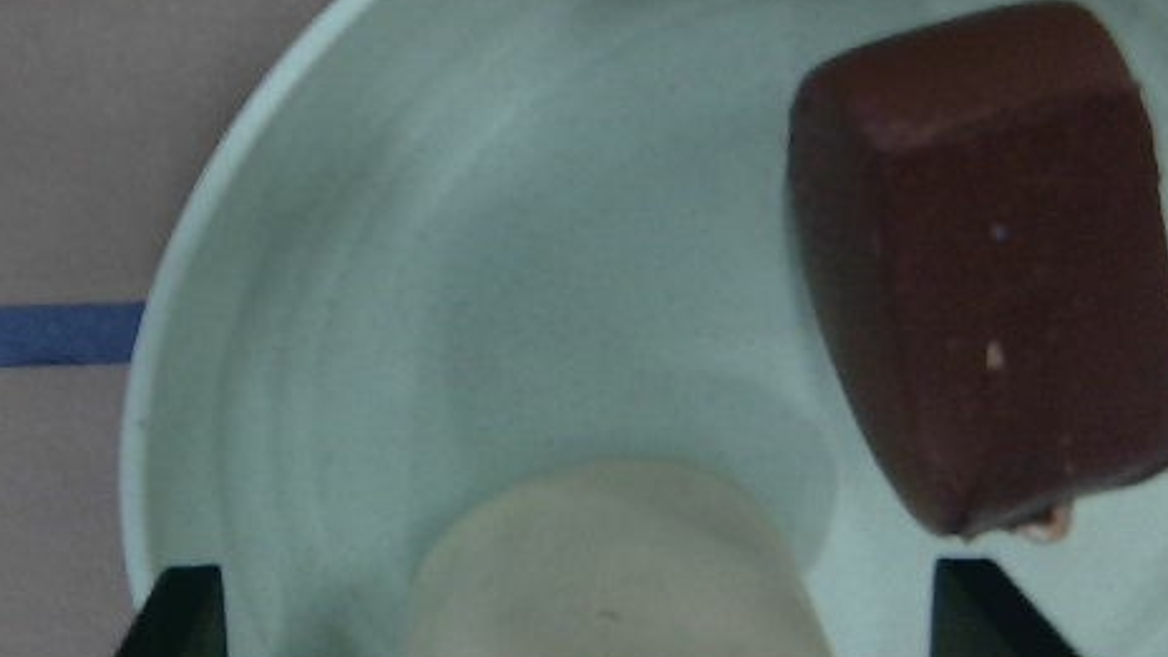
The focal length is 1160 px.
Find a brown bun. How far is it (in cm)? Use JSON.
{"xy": [990, 255], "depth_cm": 12.5}
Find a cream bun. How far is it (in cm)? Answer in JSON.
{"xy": [612, 623], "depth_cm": 14.5}
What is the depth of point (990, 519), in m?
0.138
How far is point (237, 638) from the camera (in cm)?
16.9
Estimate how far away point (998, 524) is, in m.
0.139
